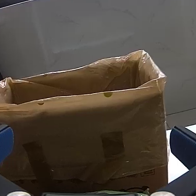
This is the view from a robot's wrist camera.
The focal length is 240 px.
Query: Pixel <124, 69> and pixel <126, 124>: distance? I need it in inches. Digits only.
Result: 7.7
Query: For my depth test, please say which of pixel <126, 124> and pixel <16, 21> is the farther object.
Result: pixel <16, 21>
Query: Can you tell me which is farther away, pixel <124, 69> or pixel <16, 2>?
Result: pixel <16, 2>
